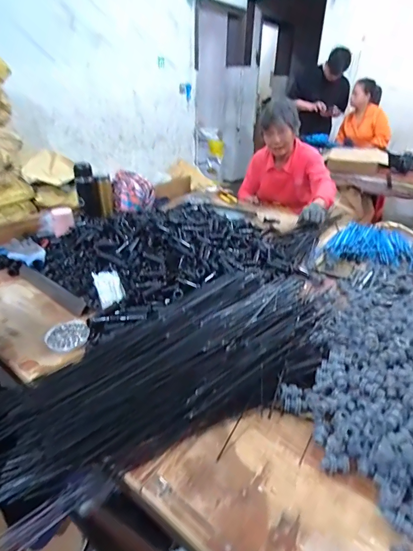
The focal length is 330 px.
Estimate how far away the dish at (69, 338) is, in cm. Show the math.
Endpoints: (45, 345), (89, 328)
Real size: about 10.3 cm
Apparent size = sqrt((89 - 45)^2 + (345 - 328)^2) = 47 px
Depth = focal length * real size / apparent size = 330 * 10.3 / 47 = 72.3 cm
